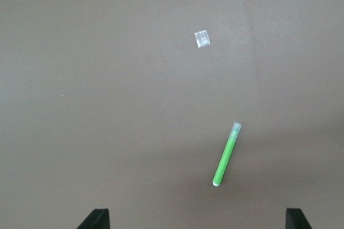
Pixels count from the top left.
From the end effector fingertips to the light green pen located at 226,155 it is 0.405 m.
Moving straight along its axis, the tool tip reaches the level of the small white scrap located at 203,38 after 0.403 m.
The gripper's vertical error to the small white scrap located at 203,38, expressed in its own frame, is 0.146 m up.
